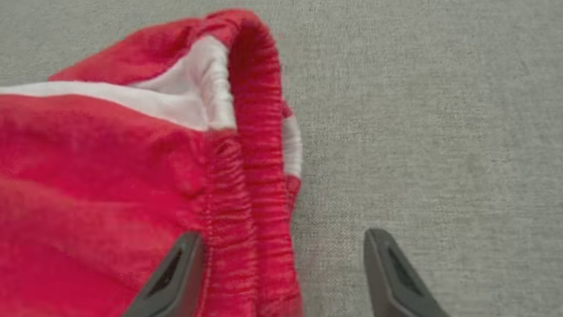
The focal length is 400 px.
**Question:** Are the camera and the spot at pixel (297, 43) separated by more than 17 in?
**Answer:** No.

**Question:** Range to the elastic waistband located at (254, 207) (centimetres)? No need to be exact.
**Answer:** 11 cm.

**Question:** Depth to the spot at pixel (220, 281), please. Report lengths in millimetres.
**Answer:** 103 mm.

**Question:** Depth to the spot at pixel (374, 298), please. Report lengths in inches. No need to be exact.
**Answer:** 3 in.

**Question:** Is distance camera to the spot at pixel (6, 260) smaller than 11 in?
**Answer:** Yes.

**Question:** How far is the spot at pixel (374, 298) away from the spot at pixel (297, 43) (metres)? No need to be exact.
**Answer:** 0.14 m.

